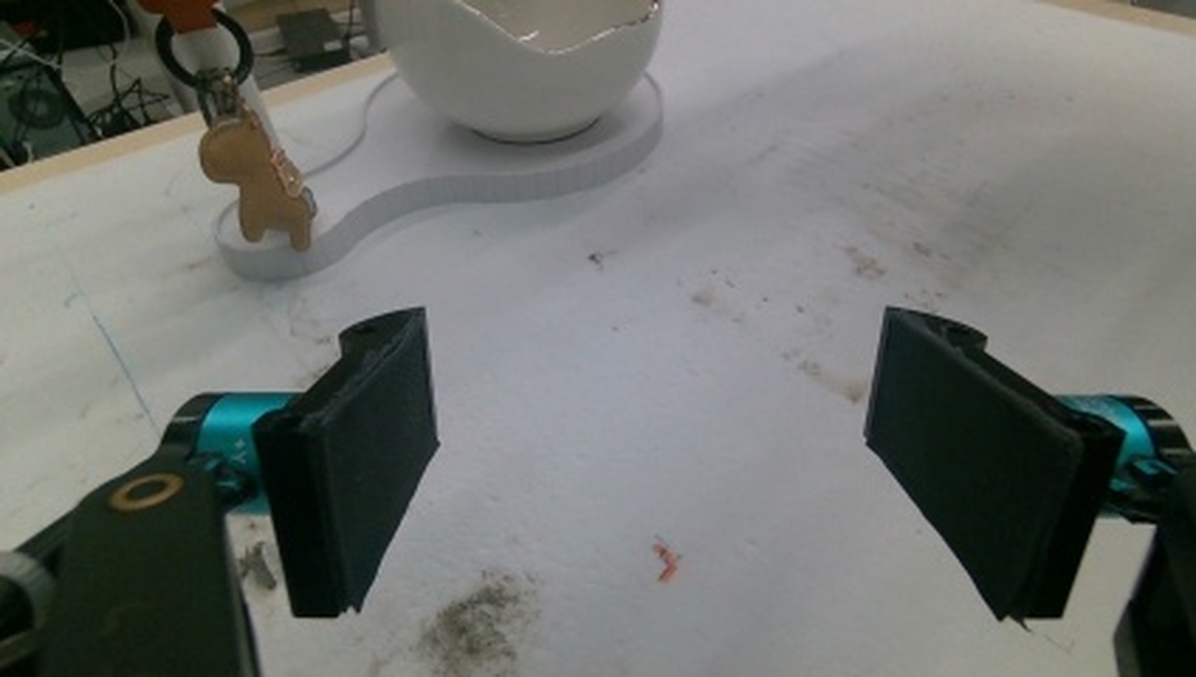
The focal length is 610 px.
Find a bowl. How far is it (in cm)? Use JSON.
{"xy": [520, 66], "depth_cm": 26.1}
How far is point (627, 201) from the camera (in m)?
0.303
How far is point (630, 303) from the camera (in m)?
0.249
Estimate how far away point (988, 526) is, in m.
0.079
